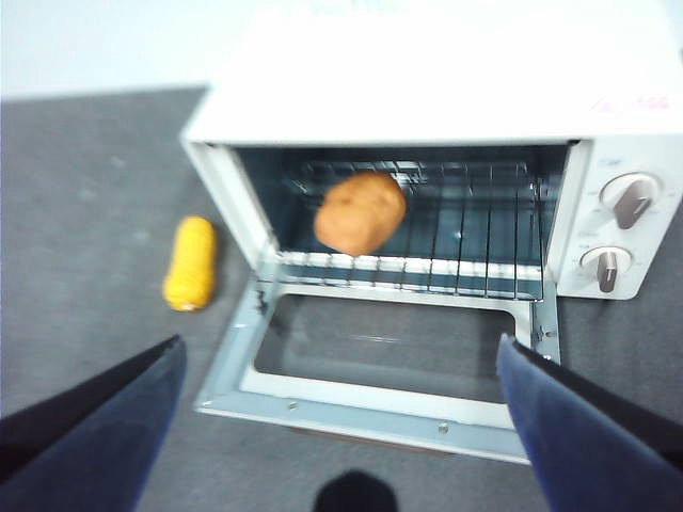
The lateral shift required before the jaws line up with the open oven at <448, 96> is 7.2 cm to the right.
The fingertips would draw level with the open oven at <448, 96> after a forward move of 25.1 cm.
